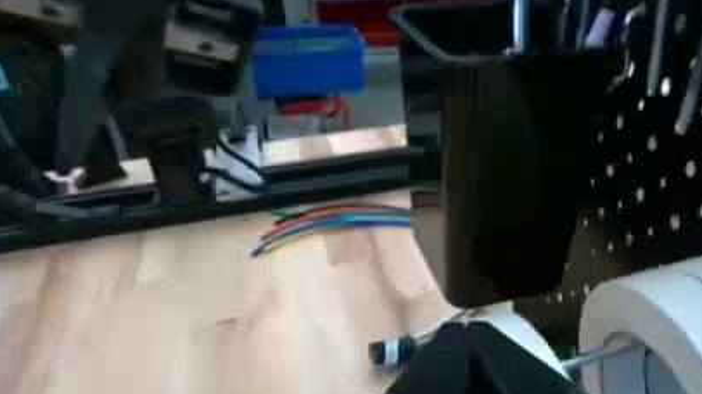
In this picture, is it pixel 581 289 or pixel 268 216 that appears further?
pixel 268 216

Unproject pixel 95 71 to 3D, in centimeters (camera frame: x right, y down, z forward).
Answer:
(-9.3, -4.6, 22.2)

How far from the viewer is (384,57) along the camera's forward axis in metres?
3.588

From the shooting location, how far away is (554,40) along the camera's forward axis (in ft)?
0.911

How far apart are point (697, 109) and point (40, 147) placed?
706mm

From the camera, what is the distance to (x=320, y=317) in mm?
469

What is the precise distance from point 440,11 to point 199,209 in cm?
40.4

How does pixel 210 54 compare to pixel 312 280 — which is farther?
pixel 312 280

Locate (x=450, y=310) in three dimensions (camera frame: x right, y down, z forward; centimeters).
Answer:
(8.5, 9.6, 46.1)

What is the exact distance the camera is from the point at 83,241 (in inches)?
24.04

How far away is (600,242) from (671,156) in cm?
7.4

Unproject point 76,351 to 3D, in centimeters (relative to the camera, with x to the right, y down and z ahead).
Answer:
(-21.8, 12.5, 46.1)

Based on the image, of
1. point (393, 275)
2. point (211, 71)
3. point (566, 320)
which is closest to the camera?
point (211, 71)

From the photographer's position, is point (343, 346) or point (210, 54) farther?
point (343, 346)

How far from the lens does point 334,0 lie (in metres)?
3.405

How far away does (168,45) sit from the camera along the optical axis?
0.879ft

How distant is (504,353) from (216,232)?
1.787 ft

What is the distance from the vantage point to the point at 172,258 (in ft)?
1.863

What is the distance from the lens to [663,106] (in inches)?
8.53

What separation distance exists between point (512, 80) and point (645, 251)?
0.331 ft

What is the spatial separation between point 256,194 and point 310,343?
0.229 m

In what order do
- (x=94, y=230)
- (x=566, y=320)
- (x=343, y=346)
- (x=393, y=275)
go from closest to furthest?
1. (x=566, y=320)
2. (x=343, y=346)
3. (x=393, y=275)
4. (x=94, y=230)

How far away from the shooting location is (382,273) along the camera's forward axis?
1.686 feet
